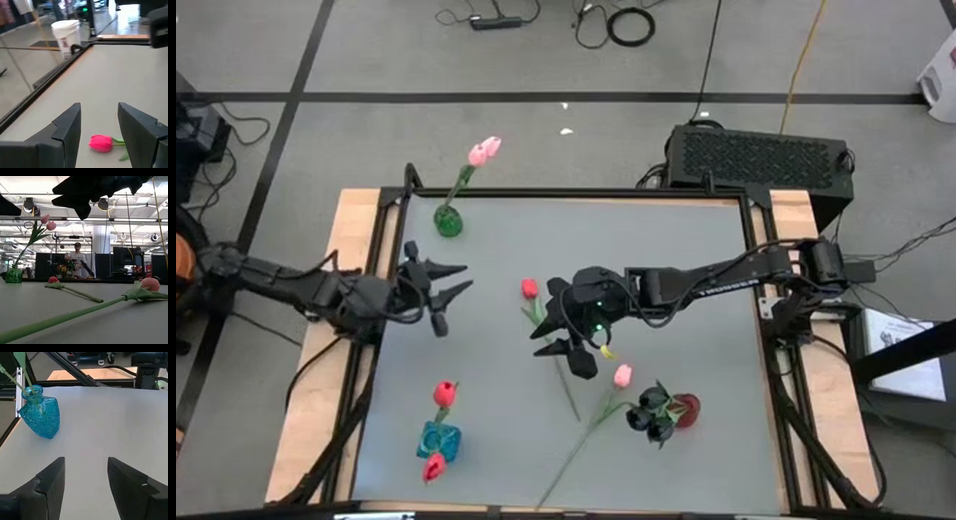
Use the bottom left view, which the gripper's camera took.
Where does the blue vase at (40, 417) sit laterally compared with the fingertips?
A. 3.3 inches left B. 3.3 inches right
A

Robot self-check: advance 21 inches in gripper direction; still short of the blue vase at (40, 417)?
A. Yes B. No
B

